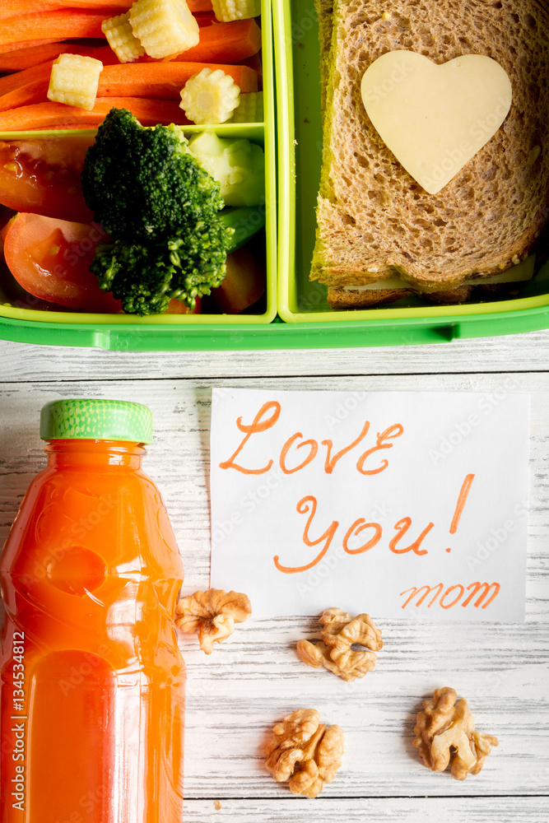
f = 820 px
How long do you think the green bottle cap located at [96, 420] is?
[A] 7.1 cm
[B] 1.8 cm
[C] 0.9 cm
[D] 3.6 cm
[D]
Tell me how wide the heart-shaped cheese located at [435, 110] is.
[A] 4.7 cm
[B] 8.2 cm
[A]
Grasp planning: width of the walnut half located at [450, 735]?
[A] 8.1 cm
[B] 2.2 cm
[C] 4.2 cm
[B]
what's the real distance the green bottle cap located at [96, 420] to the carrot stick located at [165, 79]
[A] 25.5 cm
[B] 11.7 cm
[B]
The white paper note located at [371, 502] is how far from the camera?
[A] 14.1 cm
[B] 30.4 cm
[B]
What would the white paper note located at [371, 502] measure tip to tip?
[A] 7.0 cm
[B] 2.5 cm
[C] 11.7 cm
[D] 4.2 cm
[C]
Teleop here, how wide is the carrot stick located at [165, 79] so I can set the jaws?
1.2 cm
